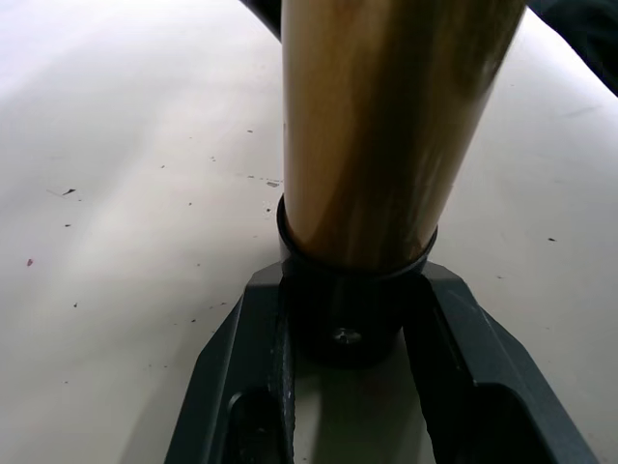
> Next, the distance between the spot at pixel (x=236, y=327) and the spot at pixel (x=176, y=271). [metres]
0.052
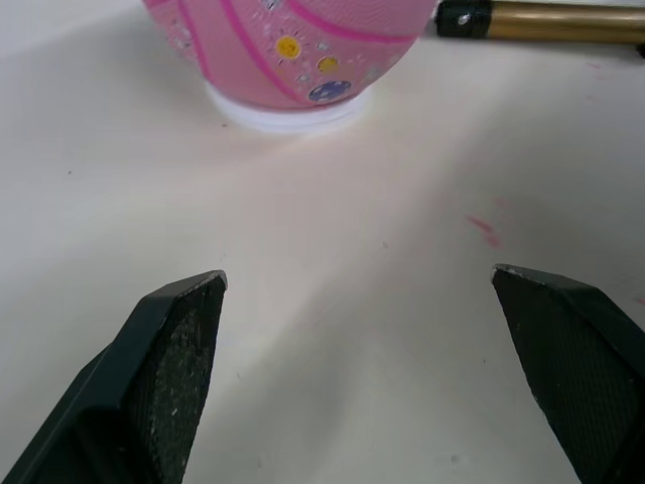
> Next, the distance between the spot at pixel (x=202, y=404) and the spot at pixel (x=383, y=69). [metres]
0.199
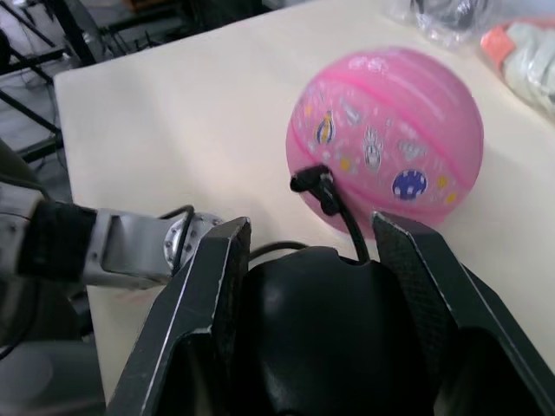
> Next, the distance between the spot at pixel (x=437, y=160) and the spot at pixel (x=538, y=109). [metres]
0.343
